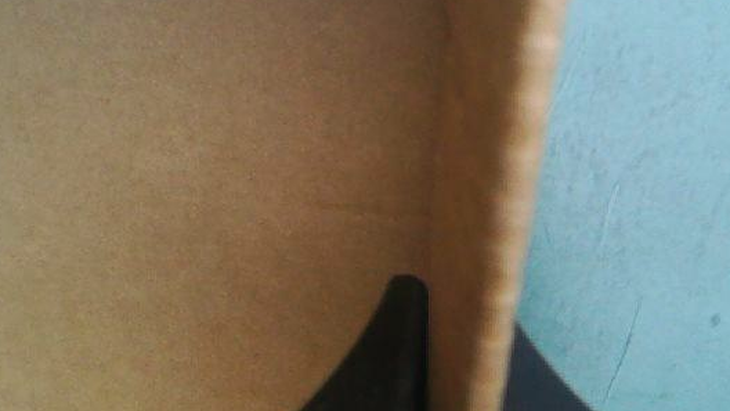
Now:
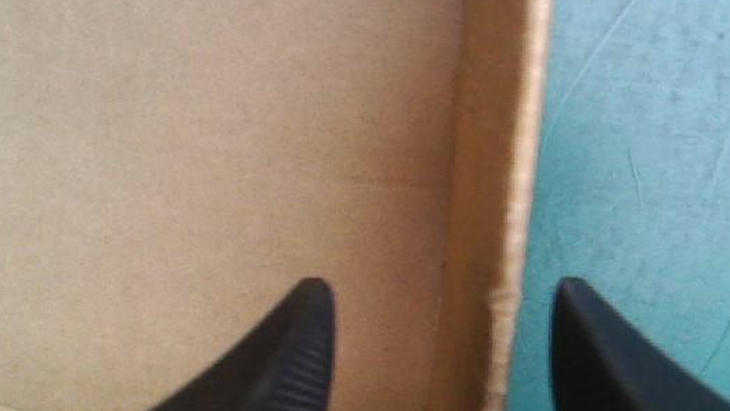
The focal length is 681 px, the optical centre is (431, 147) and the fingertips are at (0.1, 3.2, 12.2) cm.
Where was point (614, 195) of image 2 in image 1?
[538, 254]
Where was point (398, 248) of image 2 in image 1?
[374, 281]
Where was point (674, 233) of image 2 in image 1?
[581, 279]
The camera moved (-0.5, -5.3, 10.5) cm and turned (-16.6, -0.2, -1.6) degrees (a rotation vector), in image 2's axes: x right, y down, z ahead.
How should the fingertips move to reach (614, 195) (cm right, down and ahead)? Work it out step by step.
Match in image 1: (538, 254)
Lens distortion: small
With the camera's turn undone = (538, 254) rotated by (16.6, 0.2, 1.6) degrees = (540, 58)
Shift in y = 58 - 195 = -137 px
Pixels from centre = 58 - 147 = -89 px
Depth = (focal length * move down - pixels from centre * move ahead) / shift = (681 * (-5.3) - (-89) * 10.5) / (-137) = (-3609.3 - (-934.5)) / (-137) = -2674.8 / (-137) = 19.5 cm
Right of the camera = (x - centre x) * depth / focal length = (614 - 431) * 19.5 / 681 = 5.2 cm
Down from the camera = (y - centre y) * depth / focal length = (195 - 147) * 19.5 / 681 = 1.4 cm
From the fingertips = (right, down, depth) - fingertips = (5.2, 1.4, 19.5) - (0.1, 3.2, 12.2) = (5.1, -1.8, 7.3) cm
If I closed now, would that point be between the fingertips? no
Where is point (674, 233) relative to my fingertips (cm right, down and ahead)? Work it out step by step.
Match in image 1: (581, 279)
Lens distortion: small
With the camera's turn undone = (581, 279) rotated by (16.6, 0.2, 1.6) degrees = (580, 84)
Shift in y = 84 - 233 = -149 px
Pixels from centre = 84 - 147 = -63 px
Depth = (focal length * move down - pixels from centre * move ahead) / shift = (681 * (-5.3) - (-63) * 10.5) / (-149) = (-3609.3 - (-661.5)) / (-149) = -2947.8 / (-149) = 19.8 cm
Right of the camera = (x - centre x) * depth / focal length = (674 - 431) * 19.8 / 681 = 7.1 cm
Down from the camera = (y - centre y) * depth / focal length = (233 - 147) * 19.8 / 681 = 2.5 cm
From the fingertips = (right, down, depth) - fingertips = (7.1, 2.5, 19.8) - (0.1, 3.2, 12.2) = (7.0, -0.7, 7.6) cm
If I closed now, would that point be between the fingertips? no
